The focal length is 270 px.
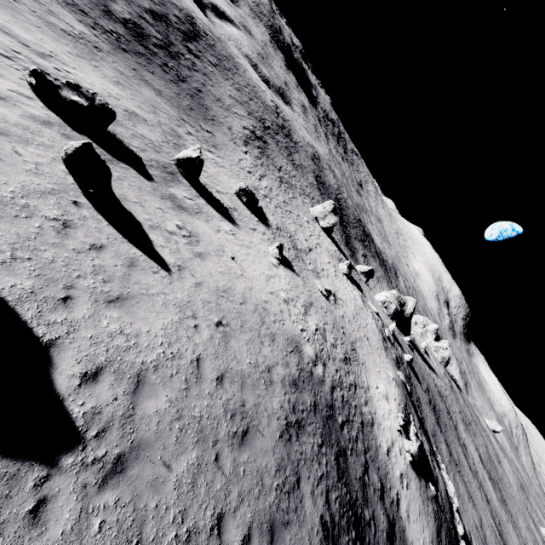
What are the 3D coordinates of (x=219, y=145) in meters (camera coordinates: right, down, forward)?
(-7.07, -16.91, 36.19)

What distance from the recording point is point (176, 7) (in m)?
44.2

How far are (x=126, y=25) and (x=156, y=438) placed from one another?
40097 mm

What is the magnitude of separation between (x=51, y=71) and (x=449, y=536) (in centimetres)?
4198

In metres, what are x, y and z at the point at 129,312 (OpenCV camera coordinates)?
(-4.20, 1.17, 8.03)

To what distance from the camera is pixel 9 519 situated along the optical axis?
4188 millimetres

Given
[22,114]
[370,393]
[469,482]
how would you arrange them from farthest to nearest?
[469,482]
[370,393]
[22,114]

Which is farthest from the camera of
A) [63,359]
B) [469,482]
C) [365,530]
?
[469,482]

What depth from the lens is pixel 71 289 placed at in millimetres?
7047

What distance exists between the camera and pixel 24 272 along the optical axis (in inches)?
252

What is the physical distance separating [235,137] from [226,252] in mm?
31898

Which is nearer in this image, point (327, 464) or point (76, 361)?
point (76, 361)

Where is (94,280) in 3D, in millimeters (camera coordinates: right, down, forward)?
(-5057, 230, 7762)

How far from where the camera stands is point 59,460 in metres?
5.00

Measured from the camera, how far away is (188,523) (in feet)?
20.2

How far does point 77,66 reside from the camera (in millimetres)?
17984

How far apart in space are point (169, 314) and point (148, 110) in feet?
76.3

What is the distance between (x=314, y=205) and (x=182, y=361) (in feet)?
188

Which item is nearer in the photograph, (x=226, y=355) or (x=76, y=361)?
(x=76, y=361)

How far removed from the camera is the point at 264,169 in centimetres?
4519

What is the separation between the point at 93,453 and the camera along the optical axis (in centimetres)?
544

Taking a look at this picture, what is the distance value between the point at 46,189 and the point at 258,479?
11206mm
